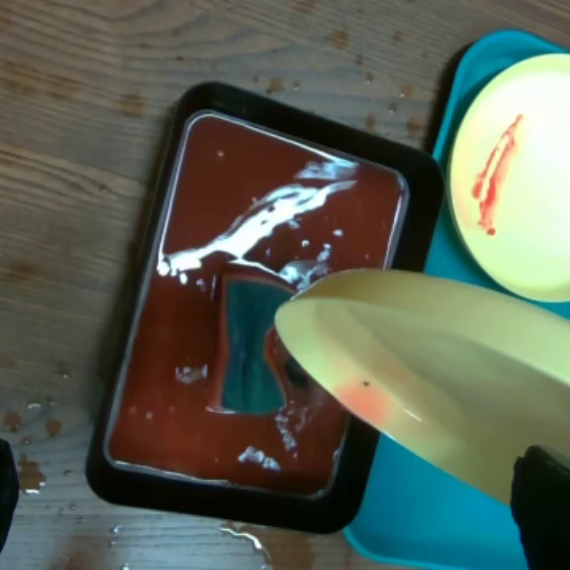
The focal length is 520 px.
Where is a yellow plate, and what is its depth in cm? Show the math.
Pixel: (554, 151)
Endpoints: (555, 54), (555, 300)
Size in the image = 300 − 54 = 246 px
True size ≈ 19.1 cm
Distance from the camera = focal length × true size ÷ size in the image = 520 × 19.1 ÷ 246 = 40.4 cm
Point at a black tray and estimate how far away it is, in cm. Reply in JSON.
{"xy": [319, 513], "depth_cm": 37.7}
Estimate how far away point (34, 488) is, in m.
0.347
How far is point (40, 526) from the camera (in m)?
0.349
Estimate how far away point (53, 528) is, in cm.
35.1
